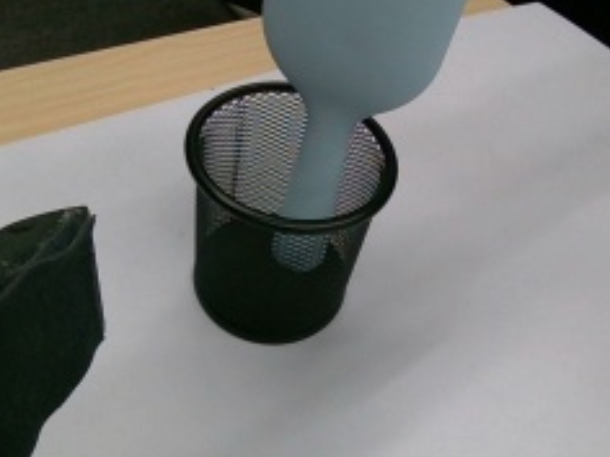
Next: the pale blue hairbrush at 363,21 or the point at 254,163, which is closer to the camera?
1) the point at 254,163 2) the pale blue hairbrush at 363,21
2) the pale blue hairbrush at 363,21
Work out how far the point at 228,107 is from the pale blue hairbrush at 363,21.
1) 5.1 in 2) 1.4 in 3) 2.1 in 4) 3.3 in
4) 3.3 in
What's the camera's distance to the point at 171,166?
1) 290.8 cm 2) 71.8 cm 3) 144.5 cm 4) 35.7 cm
4) 35.7 cm
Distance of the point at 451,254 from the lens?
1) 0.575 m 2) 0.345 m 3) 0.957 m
2) 0.345 m
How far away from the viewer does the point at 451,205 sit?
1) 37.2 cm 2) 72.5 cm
1) 37.2 cm
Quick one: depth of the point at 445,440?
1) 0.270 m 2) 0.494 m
1) 0.270 m
